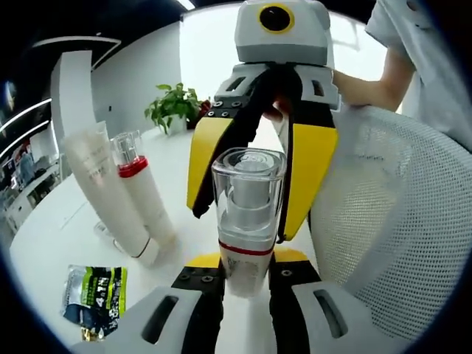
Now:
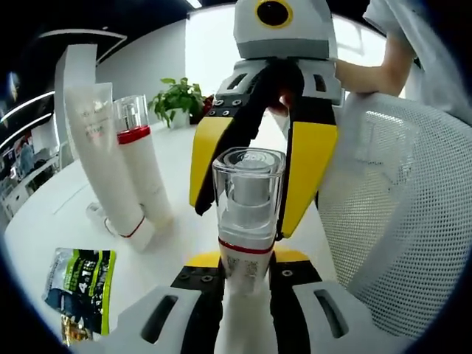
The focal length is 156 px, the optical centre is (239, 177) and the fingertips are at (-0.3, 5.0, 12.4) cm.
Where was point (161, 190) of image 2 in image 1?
[163, 214]
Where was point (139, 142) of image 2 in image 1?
[139, 175]
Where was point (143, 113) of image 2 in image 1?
[138, 147]
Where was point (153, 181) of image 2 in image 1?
[155, 206]
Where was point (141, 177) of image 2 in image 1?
[144, 204]
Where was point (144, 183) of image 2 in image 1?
[147, 209]
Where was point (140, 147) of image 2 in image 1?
[140, 179]
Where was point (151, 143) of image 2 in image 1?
[150, 174]
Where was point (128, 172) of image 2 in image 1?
[131, 200]
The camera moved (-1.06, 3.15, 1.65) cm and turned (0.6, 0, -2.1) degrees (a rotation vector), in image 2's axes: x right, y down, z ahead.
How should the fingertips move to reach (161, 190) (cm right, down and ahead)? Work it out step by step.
Same point in image 1: (163, 214)
Lens distortion: too large to triangulate
Estimated depth ≈ 18.1 cm
Right of the camera ≈ -9.8 cm
Down from the camera ≈ 1.7 cm
Offset = (right, down, depth) − fingertips = (-9.8, 1.7, 18.1) − (-0.3, 5.0, 12.4) = (-9.5, -3.3, 5.7) cm
Between the fingers? no
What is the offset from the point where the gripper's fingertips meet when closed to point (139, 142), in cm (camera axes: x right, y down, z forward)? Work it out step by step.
Same point in image 1: (139, 175)
Lens distortion: too large to triangulate
Estimated depth ≈ 13.8 cm
Right of the camera ≈ -10.5 cm
Down from the camera ≈ -3.6 cm
Offset = (right, down, depth) − fingertips = (-10.5, -3.6, 13.8) − (-0.3, 5.0, 12.4) = (-10.2, -8.6, 1.4) cm
Between the fingers? no
